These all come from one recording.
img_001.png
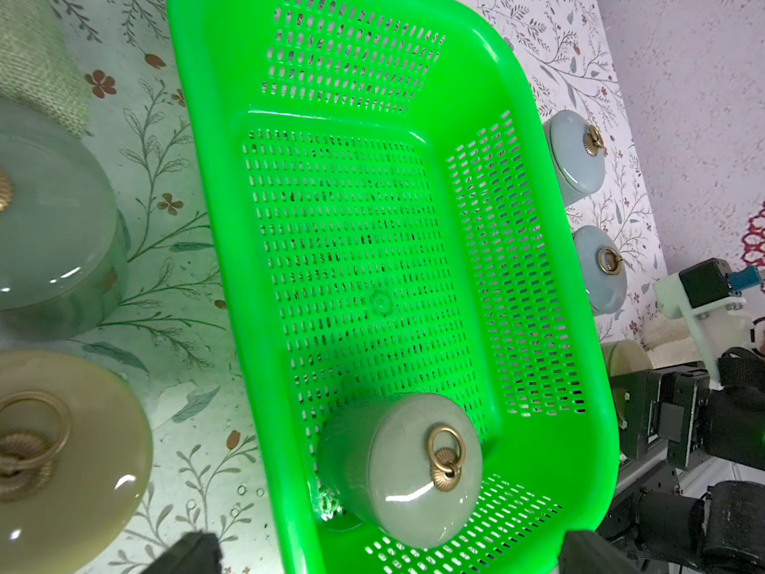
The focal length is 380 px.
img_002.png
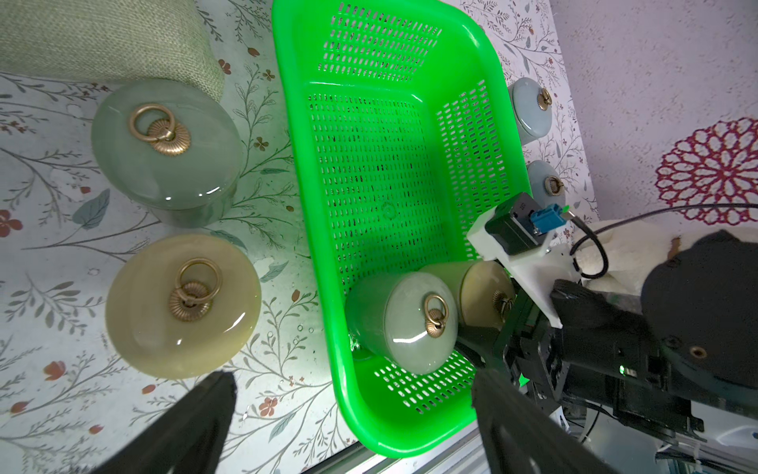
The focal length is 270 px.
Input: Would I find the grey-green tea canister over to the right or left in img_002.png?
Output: Left
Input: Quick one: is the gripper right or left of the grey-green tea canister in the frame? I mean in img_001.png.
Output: Right
